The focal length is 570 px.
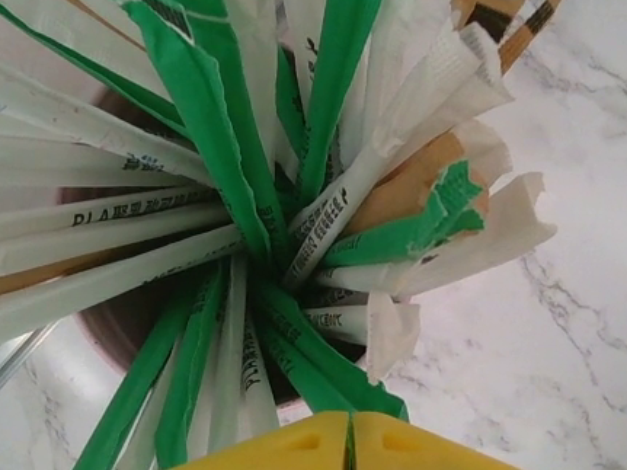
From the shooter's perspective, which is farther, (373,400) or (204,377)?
(204,377)

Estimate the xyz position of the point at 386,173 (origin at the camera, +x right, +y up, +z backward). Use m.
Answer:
(0.015, 0.013, -0.120)

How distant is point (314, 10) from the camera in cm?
12.9

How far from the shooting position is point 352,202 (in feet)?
0.437

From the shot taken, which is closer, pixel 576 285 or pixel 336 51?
pixel 336 51

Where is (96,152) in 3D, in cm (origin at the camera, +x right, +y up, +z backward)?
(-5.9, 2.3, -16.1)

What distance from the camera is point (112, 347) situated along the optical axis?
159mm

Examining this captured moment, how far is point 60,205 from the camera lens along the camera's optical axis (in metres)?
0.155

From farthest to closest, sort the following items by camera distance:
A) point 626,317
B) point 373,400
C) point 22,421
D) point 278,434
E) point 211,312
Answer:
point 22,421 → point 626,317 → point 211,312 → point 373,400 → point 278,434

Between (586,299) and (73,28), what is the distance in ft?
0.868

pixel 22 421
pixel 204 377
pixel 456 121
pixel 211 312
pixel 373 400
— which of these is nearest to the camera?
pixel 456 121

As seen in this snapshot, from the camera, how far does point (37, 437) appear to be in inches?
12.61

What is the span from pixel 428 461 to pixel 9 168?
0.121 m

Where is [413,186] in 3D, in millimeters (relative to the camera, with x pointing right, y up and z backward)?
(20, 9, -110)

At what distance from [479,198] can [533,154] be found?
242mm

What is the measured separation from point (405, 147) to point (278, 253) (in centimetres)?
8.4

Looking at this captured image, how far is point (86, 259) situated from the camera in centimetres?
15.6

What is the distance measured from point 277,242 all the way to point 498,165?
93 mm

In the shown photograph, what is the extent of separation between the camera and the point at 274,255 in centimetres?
18.5

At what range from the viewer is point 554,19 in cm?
30.7

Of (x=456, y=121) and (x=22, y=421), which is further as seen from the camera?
(x=22, y=421)

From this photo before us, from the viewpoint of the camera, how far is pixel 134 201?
17.9cm

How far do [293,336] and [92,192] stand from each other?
0.238 ft
